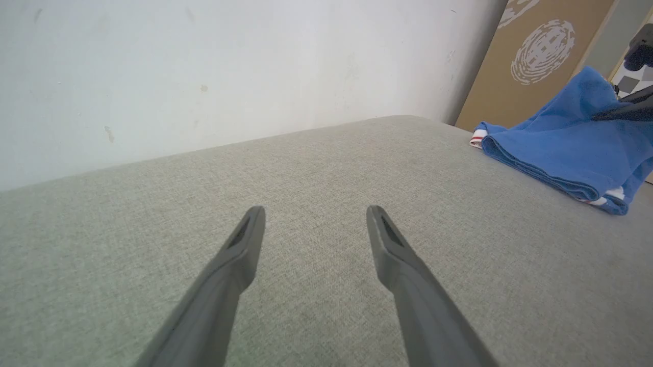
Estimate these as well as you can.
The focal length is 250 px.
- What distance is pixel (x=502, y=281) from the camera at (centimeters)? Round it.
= 16
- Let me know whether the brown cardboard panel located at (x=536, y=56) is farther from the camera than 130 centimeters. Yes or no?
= No
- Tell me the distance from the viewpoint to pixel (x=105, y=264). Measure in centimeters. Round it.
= 13
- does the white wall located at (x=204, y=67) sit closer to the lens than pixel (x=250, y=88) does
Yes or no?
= Yes
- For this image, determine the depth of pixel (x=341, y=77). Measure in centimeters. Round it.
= 51
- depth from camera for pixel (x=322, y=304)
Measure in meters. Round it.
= 0.12
